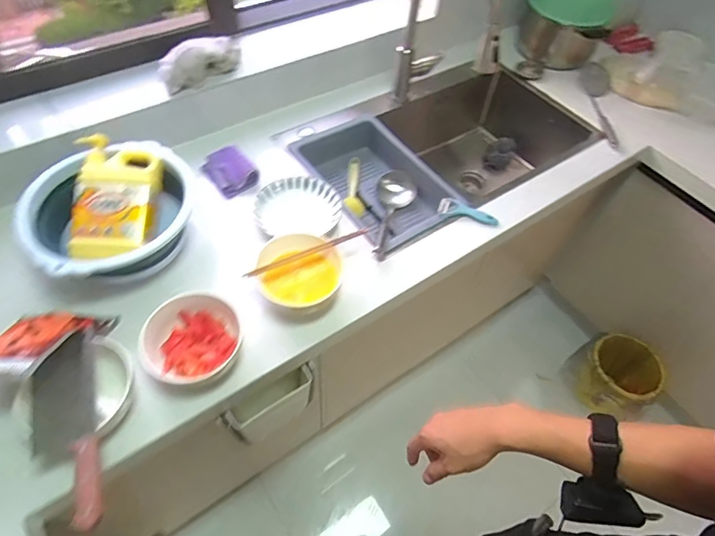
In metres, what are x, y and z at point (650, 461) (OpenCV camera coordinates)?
(0.265, 0.175, 0.404)

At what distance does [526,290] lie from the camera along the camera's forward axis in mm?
1877

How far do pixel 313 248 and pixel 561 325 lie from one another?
1.46 m

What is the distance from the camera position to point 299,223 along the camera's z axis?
2.957 ft

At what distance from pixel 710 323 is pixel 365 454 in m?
1.57

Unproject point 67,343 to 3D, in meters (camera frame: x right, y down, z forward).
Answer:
(-0.452, 0.117, 0.695)

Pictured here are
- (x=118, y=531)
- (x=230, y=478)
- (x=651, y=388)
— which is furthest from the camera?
(x=651, y=388)

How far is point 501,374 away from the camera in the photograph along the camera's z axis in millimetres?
1975

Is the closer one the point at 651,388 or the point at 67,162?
the point at 67,162

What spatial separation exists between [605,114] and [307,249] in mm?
922

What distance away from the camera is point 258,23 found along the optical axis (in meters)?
1.13

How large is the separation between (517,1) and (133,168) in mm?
1071

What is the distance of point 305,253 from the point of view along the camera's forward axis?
789 millimetres

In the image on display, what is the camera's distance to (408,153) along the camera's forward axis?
3.482 feet

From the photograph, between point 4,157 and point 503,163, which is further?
point 503,163

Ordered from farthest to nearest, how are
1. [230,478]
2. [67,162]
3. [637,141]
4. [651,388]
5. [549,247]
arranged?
[549,247] → [651,388] → [230,478] → [637,141] → [67,162]

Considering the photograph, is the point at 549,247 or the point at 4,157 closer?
the point at 4,157

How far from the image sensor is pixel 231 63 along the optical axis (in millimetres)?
1001

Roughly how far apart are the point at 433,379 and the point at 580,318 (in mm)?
740

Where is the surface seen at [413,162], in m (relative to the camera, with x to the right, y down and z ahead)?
(0.132, -0.248, 1.053)

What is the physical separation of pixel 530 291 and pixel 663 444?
4.987ft

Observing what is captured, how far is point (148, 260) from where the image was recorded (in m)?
0.79

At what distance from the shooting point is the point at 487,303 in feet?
6.44
